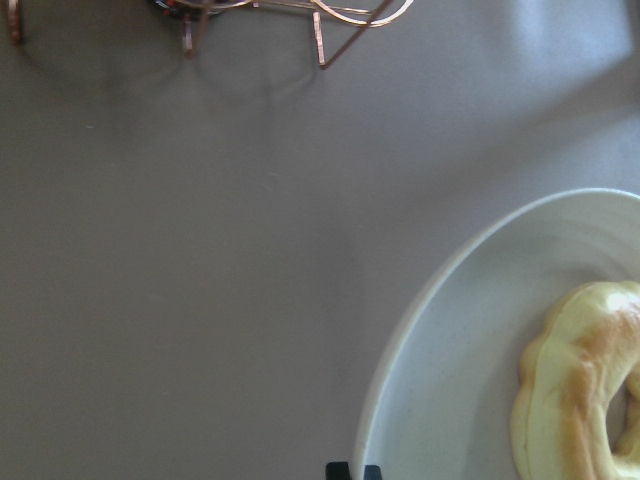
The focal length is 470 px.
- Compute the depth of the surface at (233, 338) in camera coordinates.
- The image puts the surface at (233, 338) at a depth of 11.2 inches.
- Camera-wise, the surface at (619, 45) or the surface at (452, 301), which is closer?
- Measured from the camera, the closer of the surface at (619, 45) and the surface at (452, 301) is the surface at (452, 301).
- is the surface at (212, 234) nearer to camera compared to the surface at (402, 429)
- No.
